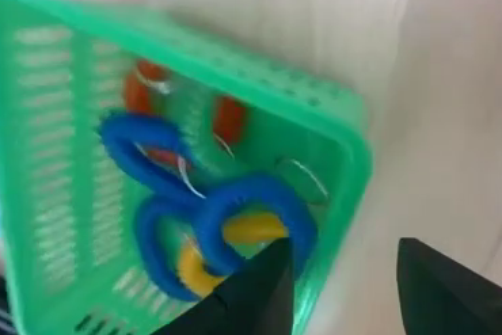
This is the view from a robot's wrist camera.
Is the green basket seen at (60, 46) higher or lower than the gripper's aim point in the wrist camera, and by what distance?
4.9 cm up
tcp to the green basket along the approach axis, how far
4.2 cm
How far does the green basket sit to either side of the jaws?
8.5 cm left
